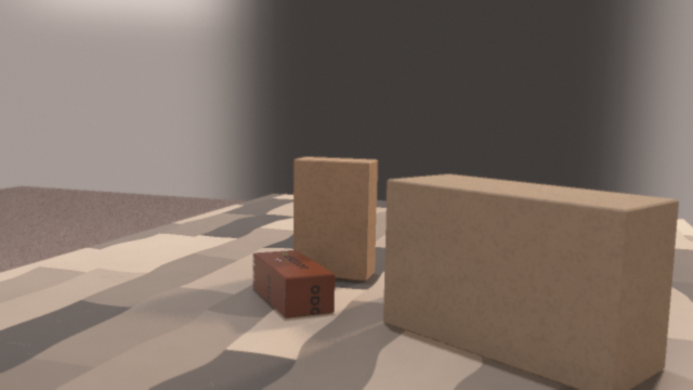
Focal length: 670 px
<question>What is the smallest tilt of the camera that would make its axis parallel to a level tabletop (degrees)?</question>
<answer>8</answer>
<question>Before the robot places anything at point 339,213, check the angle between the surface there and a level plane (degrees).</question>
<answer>90</answer>
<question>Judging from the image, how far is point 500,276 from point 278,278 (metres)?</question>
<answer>0.134</answer>
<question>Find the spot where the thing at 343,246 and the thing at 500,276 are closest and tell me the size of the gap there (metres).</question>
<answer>0.070</answer>
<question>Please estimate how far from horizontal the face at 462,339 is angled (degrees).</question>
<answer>90</answer>
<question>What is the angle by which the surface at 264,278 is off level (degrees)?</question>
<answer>90</answer>
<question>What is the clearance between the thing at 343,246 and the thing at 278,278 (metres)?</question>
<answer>0.023</answer>
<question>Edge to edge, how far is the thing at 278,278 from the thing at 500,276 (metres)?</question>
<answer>0.032</answer>
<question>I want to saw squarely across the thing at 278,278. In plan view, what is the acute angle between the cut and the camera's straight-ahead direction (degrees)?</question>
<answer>67</answer>
